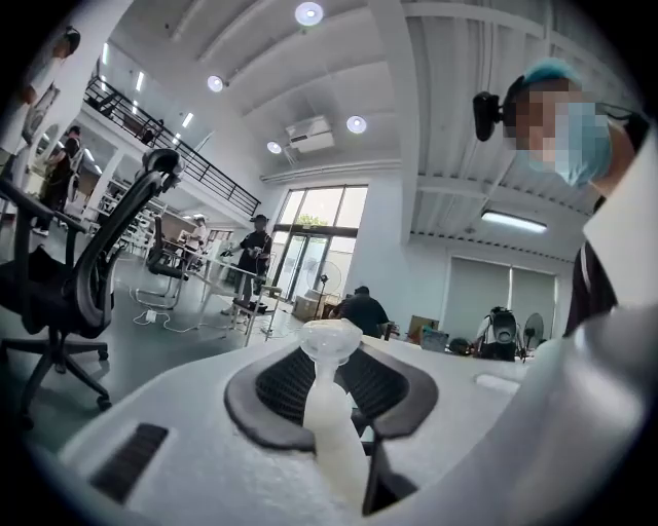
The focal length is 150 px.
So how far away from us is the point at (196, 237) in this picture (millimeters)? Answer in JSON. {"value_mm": 3255}
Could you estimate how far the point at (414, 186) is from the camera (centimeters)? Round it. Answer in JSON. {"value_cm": 180}
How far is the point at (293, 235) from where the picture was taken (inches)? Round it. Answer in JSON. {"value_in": 214}
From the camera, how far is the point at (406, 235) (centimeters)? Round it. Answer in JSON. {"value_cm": 319}
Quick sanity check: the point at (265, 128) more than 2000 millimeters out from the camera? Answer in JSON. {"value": true}
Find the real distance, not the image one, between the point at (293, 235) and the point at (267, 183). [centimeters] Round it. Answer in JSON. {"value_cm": 305}
